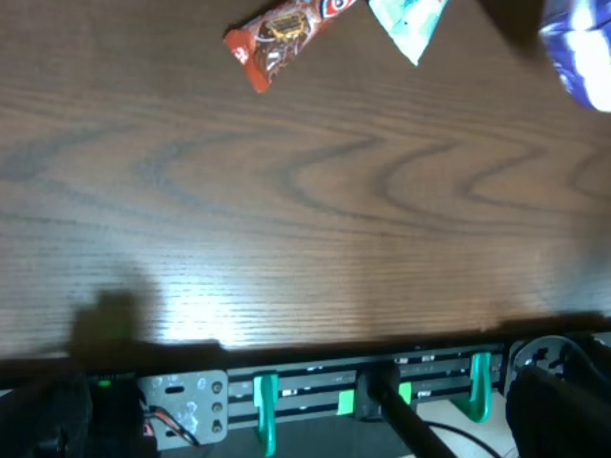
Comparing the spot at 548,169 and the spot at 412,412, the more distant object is the spot at 548,169.
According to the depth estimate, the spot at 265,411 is fifteen inches from the camera.
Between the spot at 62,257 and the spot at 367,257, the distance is eleven inches.
